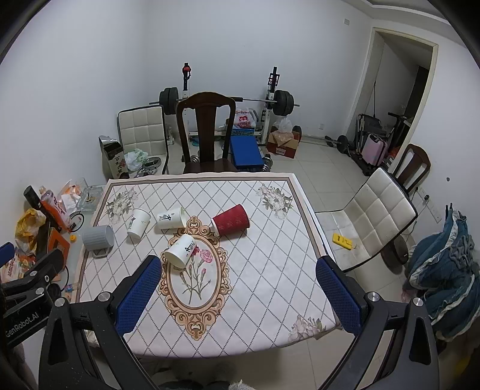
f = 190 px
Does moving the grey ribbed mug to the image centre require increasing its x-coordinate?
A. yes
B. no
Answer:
A. yes
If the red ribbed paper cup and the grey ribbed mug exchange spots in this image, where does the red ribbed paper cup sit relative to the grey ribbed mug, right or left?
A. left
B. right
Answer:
A. left
